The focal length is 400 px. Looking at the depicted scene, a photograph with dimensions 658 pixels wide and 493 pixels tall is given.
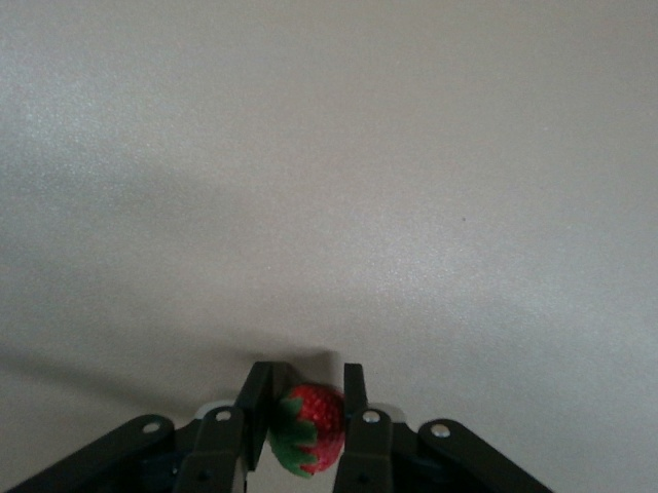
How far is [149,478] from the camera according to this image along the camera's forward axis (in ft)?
0.343

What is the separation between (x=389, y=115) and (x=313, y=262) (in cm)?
6.9

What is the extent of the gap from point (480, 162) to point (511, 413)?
0.113 metres

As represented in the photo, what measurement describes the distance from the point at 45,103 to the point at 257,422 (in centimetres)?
13.8

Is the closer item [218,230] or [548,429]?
[218,230]

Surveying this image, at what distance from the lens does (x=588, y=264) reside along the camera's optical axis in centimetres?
18.2

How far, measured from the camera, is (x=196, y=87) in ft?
0.502

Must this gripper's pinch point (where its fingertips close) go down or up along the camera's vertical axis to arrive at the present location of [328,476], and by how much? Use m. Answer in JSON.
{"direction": "down", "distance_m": 0.032}

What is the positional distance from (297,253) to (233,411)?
65 mm

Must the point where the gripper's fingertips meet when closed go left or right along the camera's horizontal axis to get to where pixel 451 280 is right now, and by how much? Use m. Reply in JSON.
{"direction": "right", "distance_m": 0.062}

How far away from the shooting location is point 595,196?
18.2cm

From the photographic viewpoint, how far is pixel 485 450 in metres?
0.102

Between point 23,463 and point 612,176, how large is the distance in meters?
0.271

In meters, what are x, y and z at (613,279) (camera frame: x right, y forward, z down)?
(0.131, 0.184, 0.014)

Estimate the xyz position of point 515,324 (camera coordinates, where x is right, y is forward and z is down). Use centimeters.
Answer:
(8.2, 17.7, 3.3)

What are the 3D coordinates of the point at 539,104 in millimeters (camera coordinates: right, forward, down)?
(92, 176, -65)

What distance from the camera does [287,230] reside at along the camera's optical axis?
0.160 metres

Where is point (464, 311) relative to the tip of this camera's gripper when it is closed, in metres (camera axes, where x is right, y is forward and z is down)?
(0.068, 0.009, -0.036)

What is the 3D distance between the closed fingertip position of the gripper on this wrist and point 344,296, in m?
0.046

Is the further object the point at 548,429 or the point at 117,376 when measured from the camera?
the point at 548,429

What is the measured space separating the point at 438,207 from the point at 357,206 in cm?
3.5

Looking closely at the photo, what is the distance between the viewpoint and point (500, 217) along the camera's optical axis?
0.174 m

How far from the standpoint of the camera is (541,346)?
18.0 cm

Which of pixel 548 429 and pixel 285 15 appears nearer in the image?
pixel 285 15

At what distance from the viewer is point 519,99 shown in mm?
174
